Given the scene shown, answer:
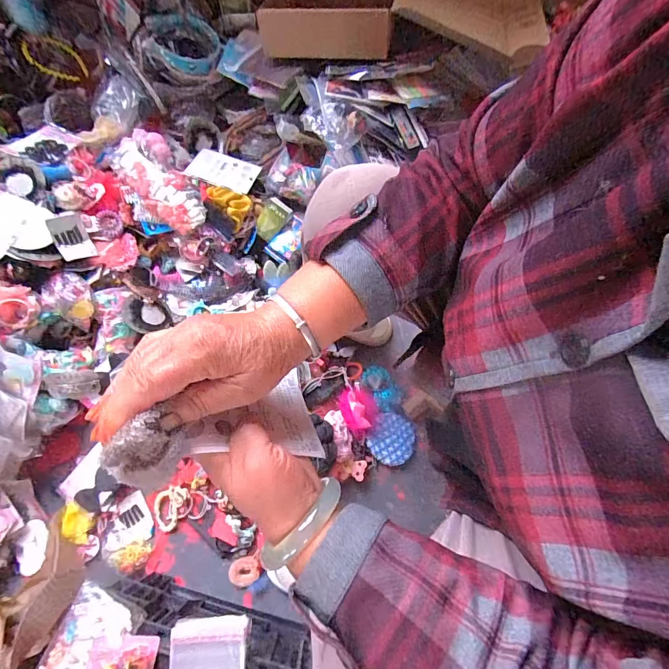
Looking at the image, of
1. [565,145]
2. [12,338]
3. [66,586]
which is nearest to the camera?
[565,145]

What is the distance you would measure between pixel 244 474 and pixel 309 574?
0.255 ft

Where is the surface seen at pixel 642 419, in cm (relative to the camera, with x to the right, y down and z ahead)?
(13.6, 3.7, 17.0)

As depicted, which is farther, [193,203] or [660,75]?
[193,203]

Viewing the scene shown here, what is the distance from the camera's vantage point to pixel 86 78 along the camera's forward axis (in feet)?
3.281

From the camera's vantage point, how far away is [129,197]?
81.2cm

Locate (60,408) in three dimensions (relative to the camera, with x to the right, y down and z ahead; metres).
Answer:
(-0.516, 0.139, 0.727)

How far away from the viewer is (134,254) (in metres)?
0.808

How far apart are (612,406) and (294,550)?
0.672ft

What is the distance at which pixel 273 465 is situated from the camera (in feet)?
0.821

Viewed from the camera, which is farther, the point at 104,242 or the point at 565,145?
the point at 104,242

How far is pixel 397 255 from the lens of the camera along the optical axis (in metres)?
0.300

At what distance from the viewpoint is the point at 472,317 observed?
0.823 ft

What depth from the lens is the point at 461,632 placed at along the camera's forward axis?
0.747ft

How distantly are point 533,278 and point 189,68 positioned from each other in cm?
99.5

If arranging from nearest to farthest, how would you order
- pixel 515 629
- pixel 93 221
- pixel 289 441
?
1. pixel 515 629
2. pixel 289 441
3. pixel 93 221

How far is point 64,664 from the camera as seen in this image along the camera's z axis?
19.24 inches

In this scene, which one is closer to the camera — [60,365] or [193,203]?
[60,365]

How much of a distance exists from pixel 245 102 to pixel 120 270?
0.574 m

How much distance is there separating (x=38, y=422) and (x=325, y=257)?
2.259 ft

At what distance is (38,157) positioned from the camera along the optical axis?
0.809 metres

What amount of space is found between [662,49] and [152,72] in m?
1.038

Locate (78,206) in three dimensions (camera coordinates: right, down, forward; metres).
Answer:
(-0.516, -0.258, 0.776)
